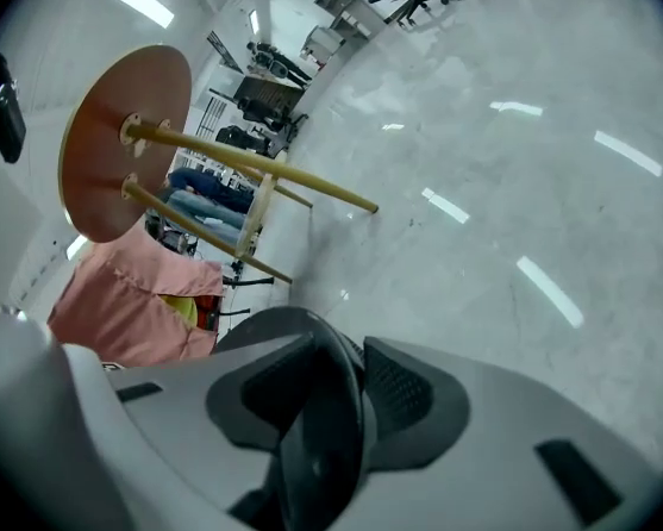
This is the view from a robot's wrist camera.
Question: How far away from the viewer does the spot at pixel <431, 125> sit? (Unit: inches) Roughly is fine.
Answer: 14 inches

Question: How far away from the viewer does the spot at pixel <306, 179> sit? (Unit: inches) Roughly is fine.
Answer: 15 inches

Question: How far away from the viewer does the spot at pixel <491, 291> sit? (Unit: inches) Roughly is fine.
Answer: 8 inches

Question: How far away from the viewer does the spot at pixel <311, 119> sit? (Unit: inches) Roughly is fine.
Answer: 81 inches

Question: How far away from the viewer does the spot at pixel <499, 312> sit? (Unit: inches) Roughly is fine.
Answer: 7 inches

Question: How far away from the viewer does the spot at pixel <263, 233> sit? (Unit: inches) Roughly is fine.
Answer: 70 inches

